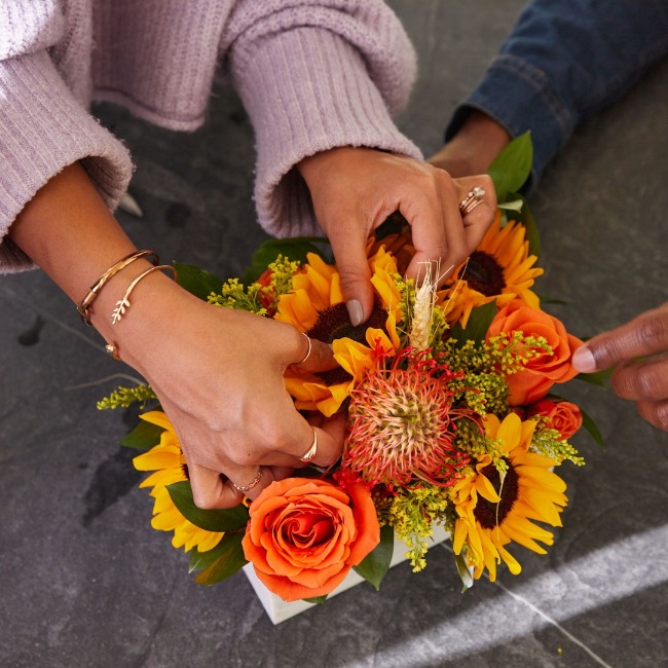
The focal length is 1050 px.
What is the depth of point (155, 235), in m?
1.017
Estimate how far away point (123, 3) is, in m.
0.853
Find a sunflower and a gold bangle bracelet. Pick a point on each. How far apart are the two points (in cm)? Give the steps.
Sunflower: pixel (506, 499), depth ≈ 67.9 cm
Gold bangle bracelet: pixel (105, 279), depth ≈ 68.4 cm
Difference in the image plane ≈ 29.7 cm
Depth difference = 68.4 − 67.9 = 0.5 cm
Total distance = √(difference in the image plane² + depth difference²) = √(29.7² + 0.5²) = 29.7 cm
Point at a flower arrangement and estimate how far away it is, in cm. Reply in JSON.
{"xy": [399, 407], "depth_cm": 64.0}
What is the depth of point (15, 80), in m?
0.713
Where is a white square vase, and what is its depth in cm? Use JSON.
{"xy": [350, 580], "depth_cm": 80.4}
